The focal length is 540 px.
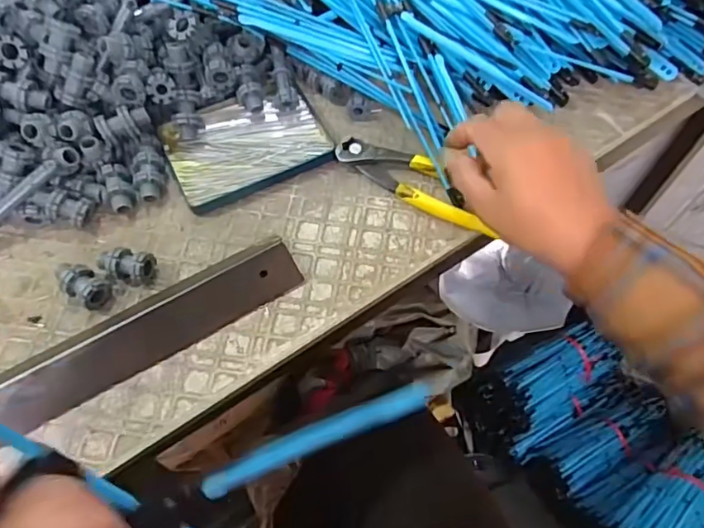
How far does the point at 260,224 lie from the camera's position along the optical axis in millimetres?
430

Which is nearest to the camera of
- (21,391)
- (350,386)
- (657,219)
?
(21,391)

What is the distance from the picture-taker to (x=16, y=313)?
0.400 meters

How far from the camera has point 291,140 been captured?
0.468 meters

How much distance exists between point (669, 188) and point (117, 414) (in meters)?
0.788

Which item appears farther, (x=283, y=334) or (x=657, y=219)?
(x=657, y=219)

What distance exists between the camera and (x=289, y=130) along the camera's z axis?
1.557 ft

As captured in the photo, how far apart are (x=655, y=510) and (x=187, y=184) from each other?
85.0cm

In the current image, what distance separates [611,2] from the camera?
0.442 meters

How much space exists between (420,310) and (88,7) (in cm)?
69.5

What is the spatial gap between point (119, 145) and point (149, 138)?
26 millimetres

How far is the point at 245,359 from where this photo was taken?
0.378 m

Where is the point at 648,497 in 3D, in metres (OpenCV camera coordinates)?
(0.483, 0.381, 0.837)

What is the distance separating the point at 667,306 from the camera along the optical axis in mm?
292

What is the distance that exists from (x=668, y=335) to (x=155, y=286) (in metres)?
0.345

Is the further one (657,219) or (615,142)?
(657,219)

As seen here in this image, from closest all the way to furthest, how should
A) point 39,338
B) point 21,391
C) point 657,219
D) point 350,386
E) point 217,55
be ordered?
point 21,391 → point 39,338 → point 217,55 → point 657,219 → point 350,386

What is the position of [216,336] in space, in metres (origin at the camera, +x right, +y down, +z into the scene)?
(-0.097, 0.052, 0.387)

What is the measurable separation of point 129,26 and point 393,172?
0.788ft

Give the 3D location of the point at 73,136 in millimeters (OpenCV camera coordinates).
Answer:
(-210, -95, 422)

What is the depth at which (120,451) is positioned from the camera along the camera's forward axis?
349 millimetres

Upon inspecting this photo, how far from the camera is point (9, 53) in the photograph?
16.89 inches
